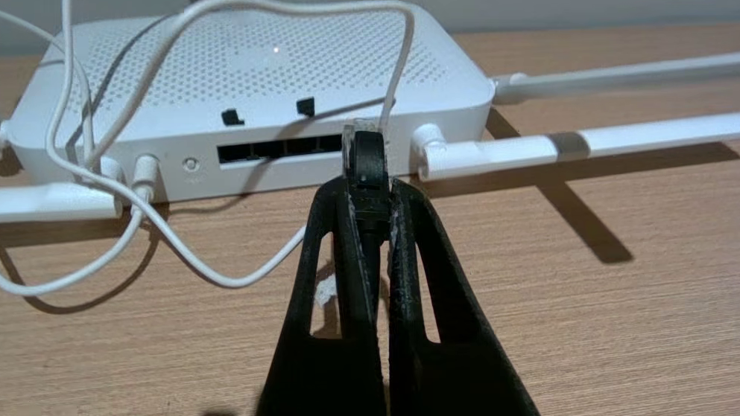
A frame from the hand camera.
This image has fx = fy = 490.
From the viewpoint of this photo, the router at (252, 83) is 0.225 meters away.
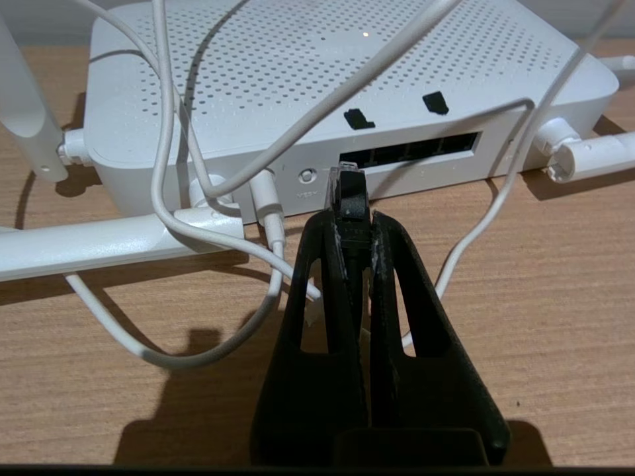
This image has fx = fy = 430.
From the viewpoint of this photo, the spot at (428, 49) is 0.191 meters away.
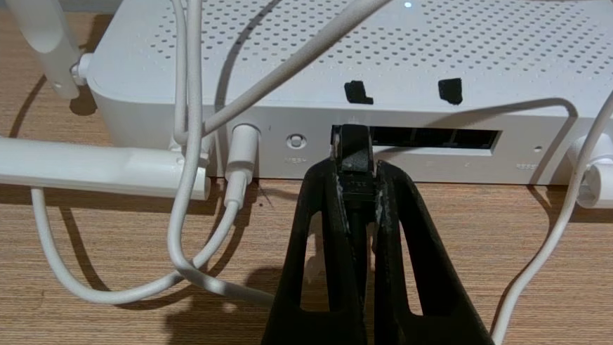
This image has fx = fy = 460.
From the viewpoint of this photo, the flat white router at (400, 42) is 0.180 meters away.
